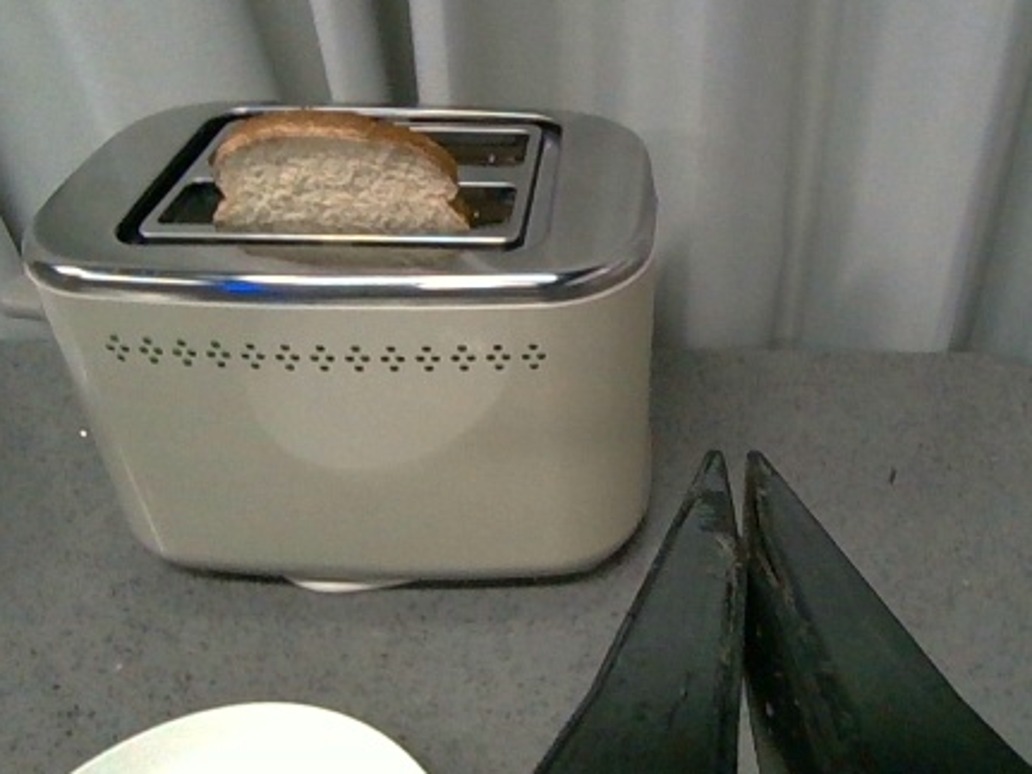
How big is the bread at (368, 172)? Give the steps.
Actual span ≈ 9.4 cm
Endpoints: (214, 172), (456, 172)
Span in pixels = 456 - 214 = 242 px
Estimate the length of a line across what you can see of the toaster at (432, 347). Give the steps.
Actual span ≈ 23.4 cm
Endpoints: (59, 340), (650, 352)
Span in pixels = √((650 - 59)² + (352 - 340)²) = 591 px
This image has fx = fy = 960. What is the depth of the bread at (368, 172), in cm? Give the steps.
Distance from the camera = focal length · actual span / span in pixels = 960 · 9.4 / 242 = 37.3 cm
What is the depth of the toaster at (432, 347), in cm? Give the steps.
Distance from the camera = focal length · actual span / span in pixels = 960 · 23.4 / 591 = 38.0 cm
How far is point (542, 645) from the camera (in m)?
0.425
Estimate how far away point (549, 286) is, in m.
0.352
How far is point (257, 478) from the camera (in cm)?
40.1
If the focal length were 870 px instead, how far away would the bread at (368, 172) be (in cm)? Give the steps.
Distance from the camera = focal length · actual span / span in pixels = 870 · 9.4 / 242 = 33.8 cm
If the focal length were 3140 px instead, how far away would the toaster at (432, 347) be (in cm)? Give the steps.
Distance from the camera = focal length · actual span / span in pixels = 3140 · 23.4 / 591 = 124.3 cm
